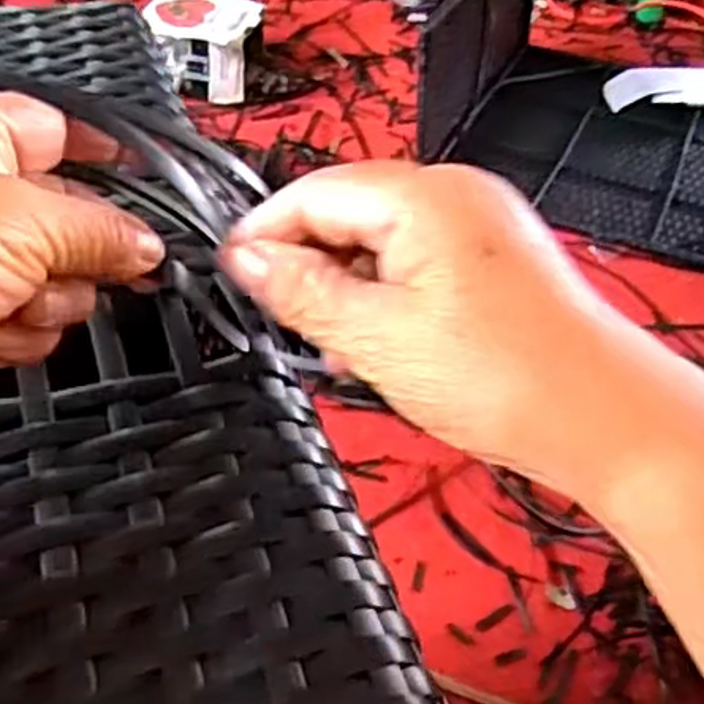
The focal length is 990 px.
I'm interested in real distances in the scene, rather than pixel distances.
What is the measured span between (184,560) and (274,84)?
1617 mm

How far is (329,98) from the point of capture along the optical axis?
177.5cm

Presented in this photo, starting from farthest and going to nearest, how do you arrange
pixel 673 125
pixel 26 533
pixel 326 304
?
pixel 673 125
pixel 26 533
pixel 326 304

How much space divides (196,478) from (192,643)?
0.173 feet

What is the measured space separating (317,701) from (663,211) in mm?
1418

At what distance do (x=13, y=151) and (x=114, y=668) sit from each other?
5.61 inches

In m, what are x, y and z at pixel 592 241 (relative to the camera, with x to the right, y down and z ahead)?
(0.370, -0.170, 1.484)

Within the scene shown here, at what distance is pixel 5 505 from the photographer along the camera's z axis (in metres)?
0.297

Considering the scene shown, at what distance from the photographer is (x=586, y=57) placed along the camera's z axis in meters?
1.903

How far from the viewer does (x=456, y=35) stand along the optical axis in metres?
1.602

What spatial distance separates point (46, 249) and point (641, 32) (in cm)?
200.3

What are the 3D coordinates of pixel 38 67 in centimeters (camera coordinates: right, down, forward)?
(-15.2, -14.0, 49.2)

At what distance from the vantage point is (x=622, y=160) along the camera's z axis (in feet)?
5.598

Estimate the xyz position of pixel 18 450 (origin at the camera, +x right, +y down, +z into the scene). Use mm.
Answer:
(-100, 29, 311)

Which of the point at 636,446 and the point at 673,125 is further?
the point at 673,125

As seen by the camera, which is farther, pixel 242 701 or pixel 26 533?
pixel 26 533

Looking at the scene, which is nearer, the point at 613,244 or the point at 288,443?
the point at 288,443

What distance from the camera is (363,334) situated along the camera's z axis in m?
0.256

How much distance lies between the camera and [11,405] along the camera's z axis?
0.321 meters

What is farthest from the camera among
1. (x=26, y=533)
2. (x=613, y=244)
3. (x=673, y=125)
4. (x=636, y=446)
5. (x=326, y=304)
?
(x=673, y=125)

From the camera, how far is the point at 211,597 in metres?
0.276

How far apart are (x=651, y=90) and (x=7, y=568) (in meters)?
1.684

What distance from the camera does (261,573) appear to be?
281mm
